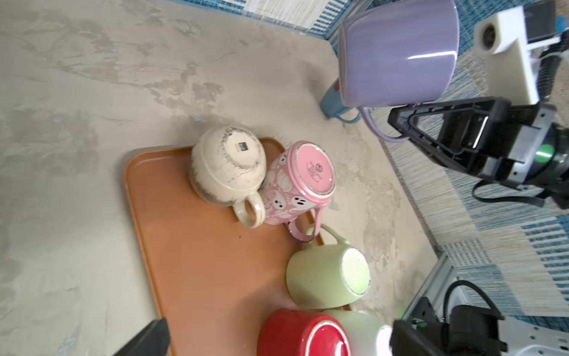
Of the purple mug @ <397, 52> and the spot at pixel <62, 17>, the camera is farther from the spot at pixel <62, 17>.
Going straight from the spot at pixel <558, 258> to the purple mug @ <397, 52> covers 26.4 in.
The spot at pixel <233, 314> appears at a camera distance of 11.9 in.
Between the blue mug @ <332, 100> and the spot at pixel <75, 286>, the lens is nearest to the spot at pixel <75, 286>.
